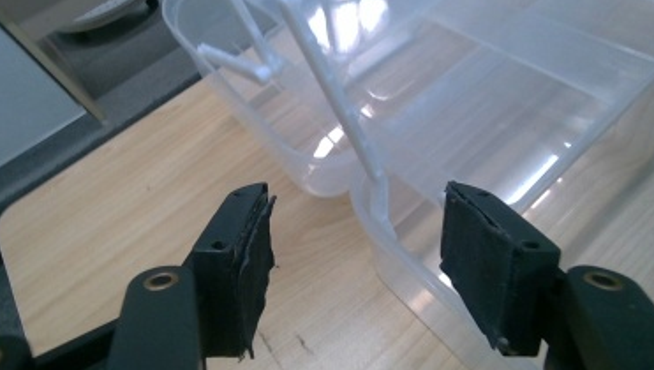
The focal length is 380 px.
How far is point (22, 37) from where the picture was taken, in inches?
Its depth is about 41.8 inches.

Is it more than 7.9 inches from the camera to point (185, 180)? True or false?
true

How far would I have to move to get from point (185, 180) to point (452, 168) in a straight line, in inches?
approx 9.4 inches

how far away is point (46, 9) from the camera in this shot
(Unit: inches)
42.4 inches from the camera.

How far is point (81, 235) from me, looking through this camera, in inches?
The camera is 13.5 inches from point (81, 235).

